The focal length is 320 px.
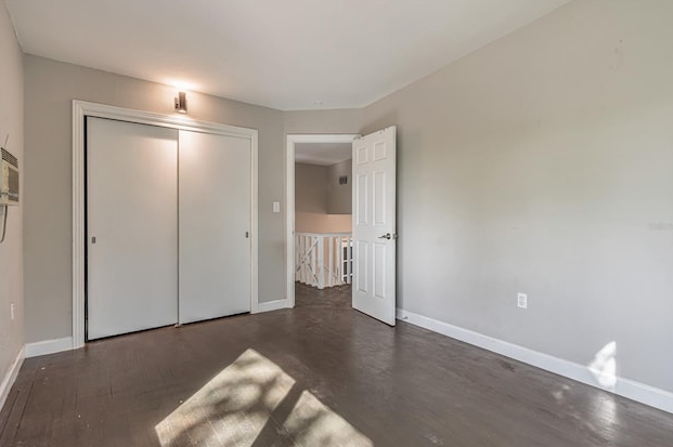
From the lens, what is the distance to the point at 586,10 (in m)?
2.05

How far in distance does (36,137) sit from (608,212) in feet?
13.9

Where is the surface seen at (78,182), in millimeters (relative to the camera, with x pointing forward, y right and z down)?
(2794, -2218, -353)

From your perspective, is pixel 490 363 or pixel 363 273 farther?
pixel 363 273

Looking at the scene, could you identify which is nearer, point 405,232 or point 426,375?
point 426,375

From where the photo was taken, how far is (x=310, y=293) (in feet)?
15.9

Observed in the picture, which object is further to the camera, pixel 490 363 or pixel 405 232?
pixel 405 232

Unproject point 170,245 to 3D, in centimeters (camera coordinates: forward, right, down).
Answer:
(329, -169, 22)

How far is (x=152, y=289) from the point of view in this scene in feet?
10.5

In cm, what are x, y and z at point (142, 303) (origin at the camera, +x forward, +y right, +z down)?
(313, -188, 78)

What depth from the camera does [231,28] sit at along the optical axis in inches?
91.2

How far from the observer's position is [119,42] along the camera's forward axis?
2.47 metres

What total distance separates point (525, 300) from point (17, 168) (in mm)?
3751

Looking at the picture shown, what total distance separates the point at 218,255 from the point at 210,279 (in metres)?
0.27

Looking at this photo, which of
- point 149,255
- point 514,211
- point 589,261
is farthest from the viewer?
point 149,255

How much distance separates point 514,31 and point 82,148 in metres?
3.66

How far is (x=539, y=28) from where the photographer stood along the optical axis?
7.51 feet

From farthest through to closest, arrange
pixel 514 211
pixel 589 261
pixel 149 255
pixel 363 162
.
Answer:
1. pixel 363 162
2. pixel 149 255
3. pixel 514 211
4. pixel 589 261

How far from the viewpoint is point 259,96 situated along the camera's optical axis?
3.58 m

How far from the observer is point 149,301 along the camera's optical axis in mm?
3169

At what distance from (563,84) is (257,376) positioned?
9.52ft

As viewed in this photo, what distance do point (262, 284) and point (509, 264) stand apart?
2.67m

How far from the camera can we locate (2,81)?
79.0 inches
